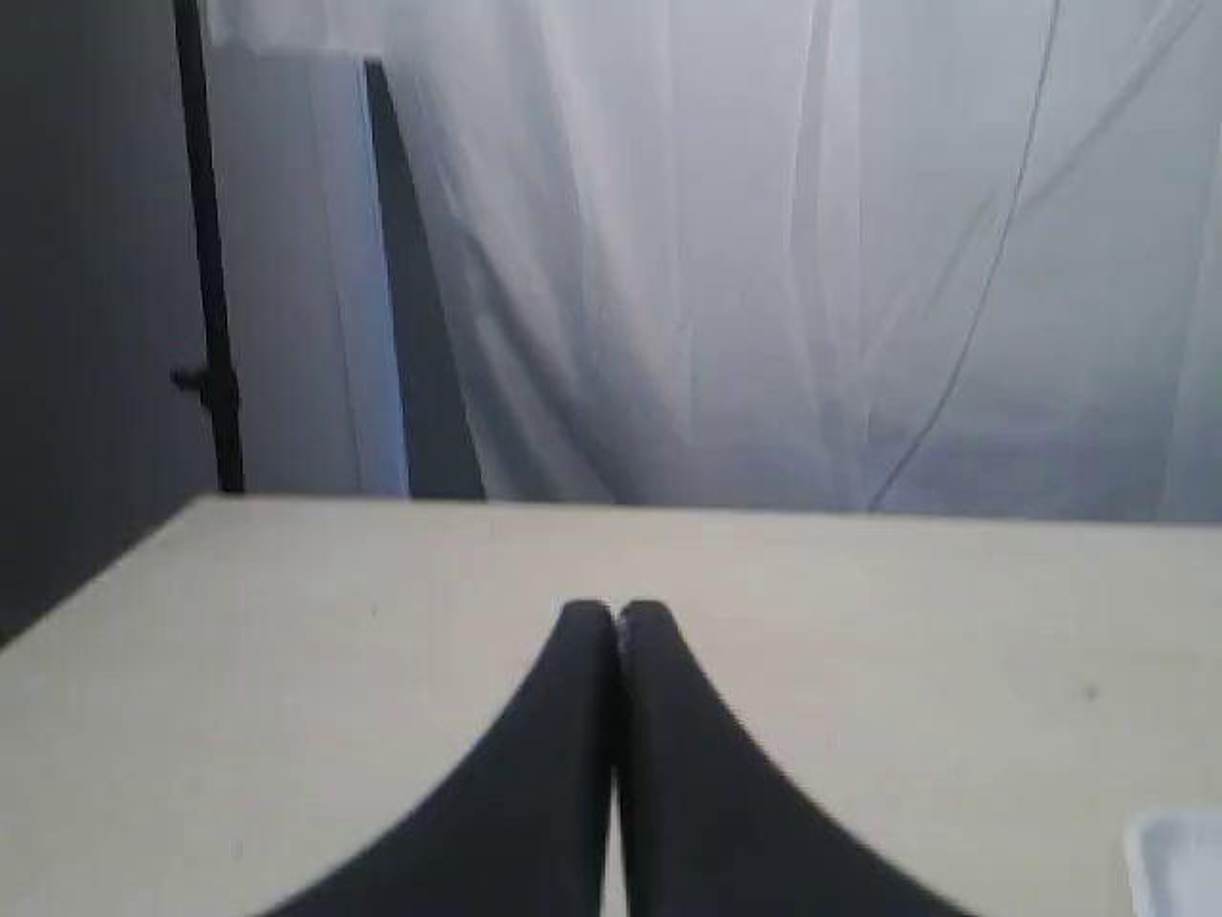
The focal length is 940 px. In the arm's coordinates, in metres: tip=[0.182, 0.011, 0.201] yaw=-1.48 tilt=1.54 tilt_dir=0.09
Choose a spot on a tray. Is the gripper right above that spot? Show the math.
Tray: pixel (1182, 853)
Where the gripper would land: below the picture
Gap right in the picture ~ 0.228 m
Gap up in the picture ~ 0.189 m
Picture right, in the arm's axes = (cos(yaw), sin(yaw)) = (cos(-1.48), sin(-1.48)) = (0.091, -0.996)
Picture up, in the arm's axes = (-sin(yaw), cos(yaw)) = (0.996, 0.091)
Move = gap right * picture right + gap up * picture up = 0.228 * (0.091, -0.996) + 0.189 * (0.996, 0.091) = (0.209, -0.210) m
Target = tip + move = (0.182, 0.011) + (0.209, -0.210) = (0.391, -0.199) m
Distance to move = sqrt(0.209**2 + (-0.210)**2) = 0.296 m
Lined up (within 0.02 m)? 0.296 >= 0.02, so no
